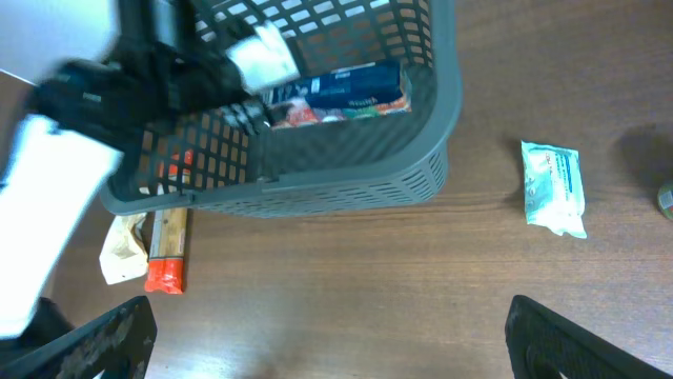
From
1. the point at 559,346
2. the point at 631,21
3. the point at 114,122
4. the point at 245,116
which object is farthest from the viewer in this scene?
the point at 631,21

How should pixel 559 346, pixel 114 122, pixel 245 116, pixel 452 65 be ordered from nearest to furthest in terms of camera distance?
pixel 559 346, pixel 452 65, pixel 114 122, pixel 245 116

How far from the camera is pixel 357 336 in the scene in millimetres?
516

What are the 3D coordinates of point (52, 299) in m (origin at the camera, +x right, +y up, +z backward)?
(-0.736, -0.289, -0.883)

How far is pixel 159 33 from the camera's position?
0.991 feet

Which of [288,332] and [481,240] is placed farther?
[288,332]

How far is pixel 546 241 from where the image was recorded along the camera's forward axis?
441 millimetres

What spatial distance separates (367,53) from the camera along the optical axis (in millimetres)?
531

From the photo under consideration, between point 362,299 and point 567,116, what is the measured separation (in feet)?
1.291

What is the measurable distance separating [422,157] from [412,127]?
11.80 inches

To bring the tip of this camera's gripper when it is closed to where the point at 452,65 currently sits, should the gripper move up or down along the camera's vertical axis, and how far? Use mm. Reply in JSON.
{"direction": "up", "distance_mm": 128}

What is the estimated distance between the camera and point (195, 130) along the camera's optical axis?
0.552 m

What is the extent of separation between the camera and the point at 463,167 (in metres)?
0.512

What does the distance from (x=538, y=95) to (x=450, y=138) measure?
135 mm

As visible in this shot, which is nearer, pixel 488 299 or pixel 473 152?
pixel 488 299

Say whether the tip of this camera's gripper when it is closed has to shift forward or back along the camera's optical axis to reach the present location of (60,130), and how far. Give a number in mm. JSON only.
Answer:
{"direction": "forward", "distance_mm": 172}

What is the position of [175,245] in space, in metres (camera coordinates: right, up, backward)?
(-0.326, -0.118, -0.701)

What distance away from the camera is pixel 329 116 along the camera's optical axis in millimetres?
575

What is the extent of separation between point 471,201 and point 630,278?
0.647 feet

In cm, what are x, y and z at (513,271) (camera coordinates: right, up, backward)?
(23.9, -10.9, -44.9)

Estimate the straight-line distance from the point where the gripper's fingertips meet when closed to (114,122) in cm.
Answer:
28.0

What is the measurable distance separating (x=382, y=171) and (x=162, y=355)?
2.146ft

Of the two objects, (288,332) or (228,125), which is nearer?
(288,332)

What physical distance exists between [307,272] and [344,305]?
86 millimetres

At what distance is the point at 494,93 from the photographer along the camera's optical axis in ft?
1.705

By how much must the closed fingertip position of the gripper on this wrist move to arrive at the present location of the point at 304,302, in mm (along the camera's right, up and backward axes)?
(-48, -155, -473)

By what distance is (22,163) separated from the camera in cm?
26.2
